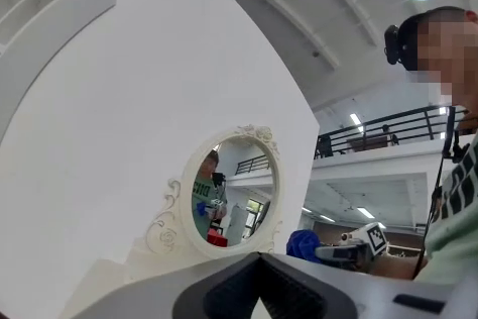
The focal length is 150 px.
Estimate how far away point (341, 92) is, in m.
3.64
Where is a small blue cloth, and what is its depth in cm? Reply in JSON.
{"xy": [302, 243], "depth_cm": 31.7}
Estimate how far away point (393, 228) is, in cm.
456.0
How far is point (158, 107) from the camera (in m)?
0.56
